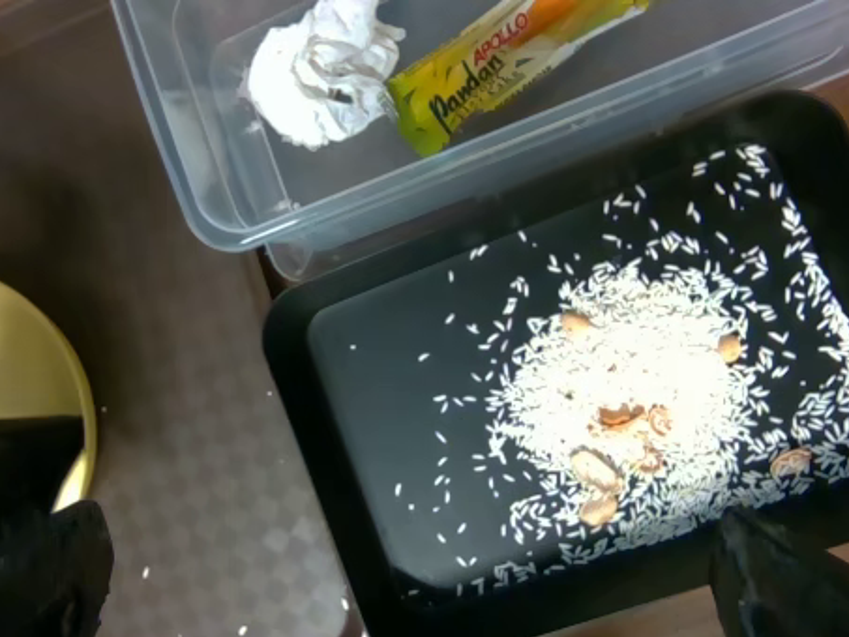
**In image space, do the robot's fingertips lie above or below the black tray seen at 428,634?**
above

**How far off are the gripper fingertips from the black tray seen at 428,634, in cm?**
around 23.1 cm

